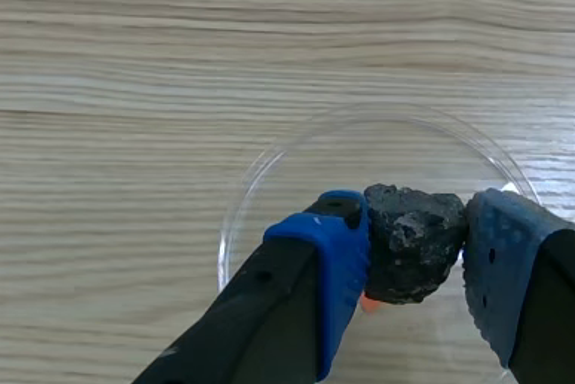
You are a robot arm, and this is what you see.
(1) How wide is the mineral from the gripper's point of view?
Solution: Somewhere near 2.4 centimetres.
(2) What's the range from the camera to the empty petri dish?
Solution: About 18.2 centimetres from the camera.
